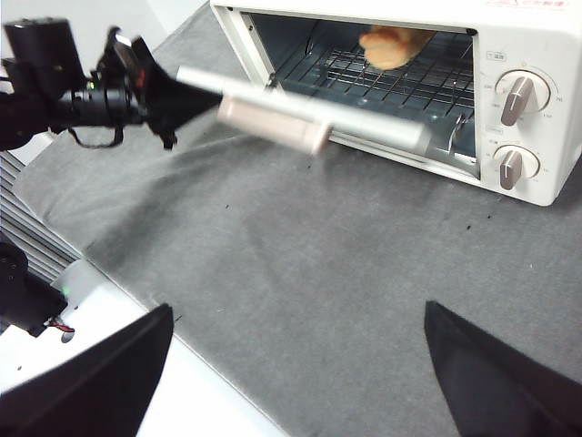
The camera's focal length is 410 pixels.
Input: Which side of the fingers is the golden-orange bread seen at (391,45) on, and how far over?
Output: The sideways correction needed to align the end effector with the golden-orange bread seen at (391,45) is 8.6 cm to the right.
Input: How far vertically does the golden-orange bread seen at (391,45) sit from the gripper's forward line, in the gripper's own frame?
Output: In end-effector coordinates, the vertical delta from the gripper's pointing axis to the golden-orange bread seen at (391,45) is 8.2 cm up.
Input: How far in the gripper's pointing direction does the golden-orange bread seen at (391,45) lie beyond the fingertips?
Output: The gripper's remaining advance to be level with the golden-orange bread seen at (391,45) is 30.8 cm.
